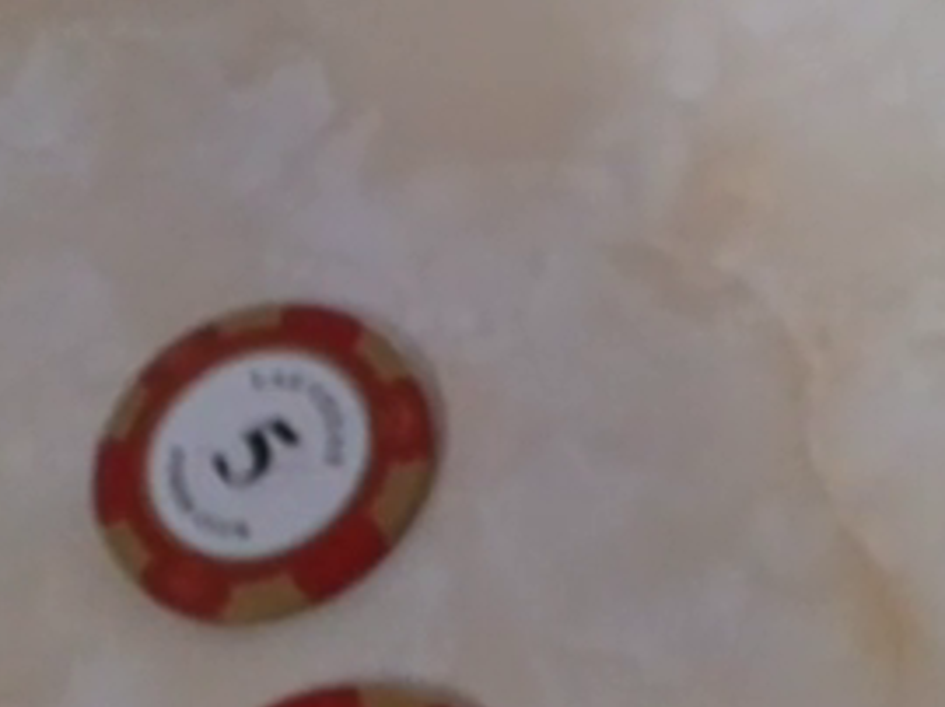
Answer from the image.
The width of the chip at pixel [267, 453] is 3.9 cm.
